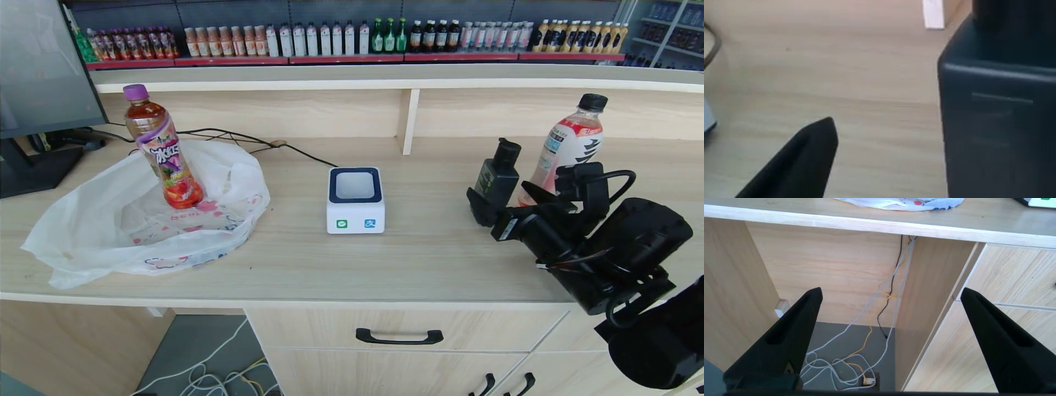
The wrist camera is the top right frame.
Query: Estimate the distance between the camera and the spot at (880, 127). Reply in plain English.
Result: The spot at (880, 127) sits about 0.261 m away.
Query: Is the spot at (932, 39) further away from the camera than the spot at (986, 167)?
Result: yes
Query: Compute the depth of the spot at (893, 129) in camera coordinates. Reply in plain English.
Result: That's 0.256 m.
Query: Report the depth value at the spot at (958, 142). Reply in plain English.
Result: 0.105 m.
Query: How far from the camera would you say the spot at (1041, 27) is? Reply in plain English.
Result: Maybe 0.094 m.
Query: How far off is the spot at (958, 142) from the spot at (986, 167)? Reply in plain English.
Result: It comes to 0.010 m.
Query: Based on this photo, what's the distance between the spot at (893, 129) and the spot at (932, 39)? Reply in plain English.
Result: About 0.127 m.
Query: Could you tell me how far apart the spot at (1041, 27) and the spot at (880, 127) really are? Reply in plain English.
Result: Around 0.175 m, point to point.
